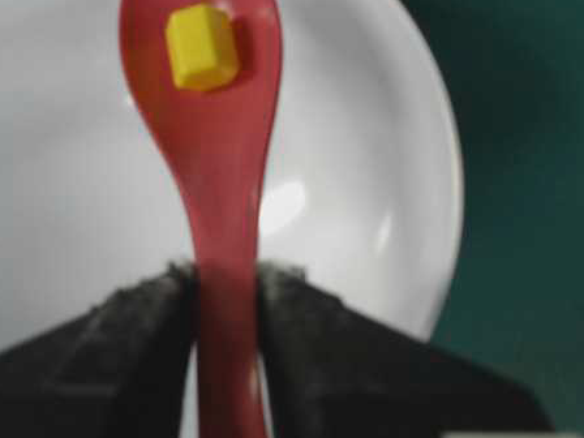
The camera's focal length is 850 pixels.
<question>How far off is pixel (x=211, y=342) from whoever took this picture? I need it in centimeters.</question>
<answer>Estimated at 16.0 centimeters.</answer>
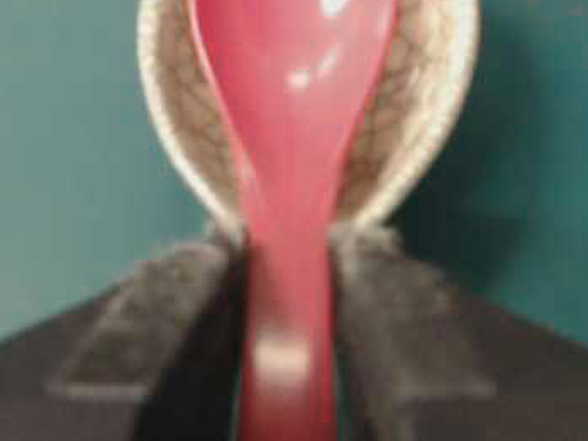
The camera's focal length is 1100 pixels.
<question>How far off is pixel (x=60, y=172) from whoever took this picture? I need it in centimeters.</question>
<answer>Estimated at 22.1 centimeters.</answer>
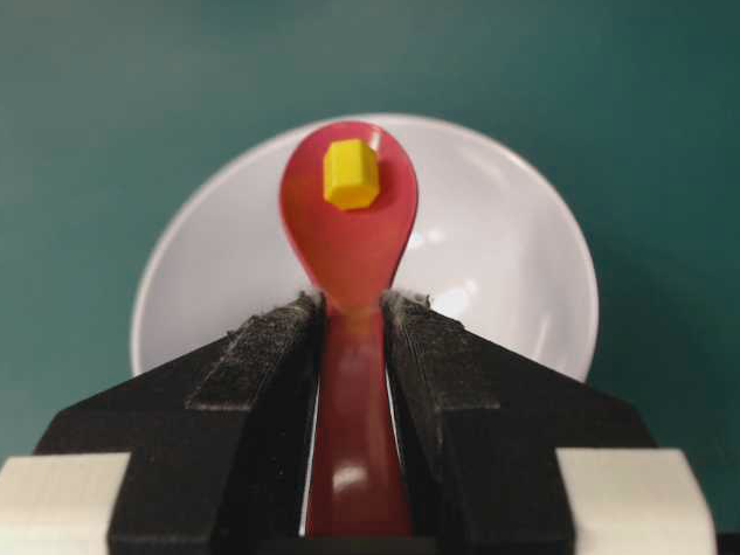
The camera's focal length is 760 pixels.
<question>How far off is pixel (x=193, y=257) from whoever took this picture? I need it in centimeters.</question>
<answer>Estimated at 28.0 centimeters.</answer>
